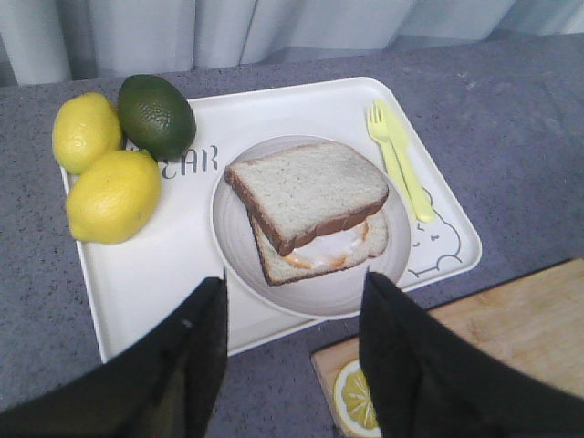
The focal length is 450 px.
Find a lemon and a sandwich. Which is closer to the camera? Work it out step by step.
Lemon: pixel (112, 200), depth ≈ 35.2 cm
Sandwich: pixel (313, 198), depth ≈ 40.8 cm
Comparison: 35.2 < 40.8
Closer to the camera: lemon
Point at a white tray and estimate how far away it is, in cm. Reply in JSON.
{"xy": [139, 278], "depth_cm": 38.0}
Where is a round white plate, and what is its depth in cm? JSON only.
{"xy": [331, 296], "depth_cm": 41.6}
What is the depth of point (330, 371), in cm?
36.7
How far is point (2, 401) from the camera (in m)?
0.317
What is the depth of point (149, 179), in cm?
37.0
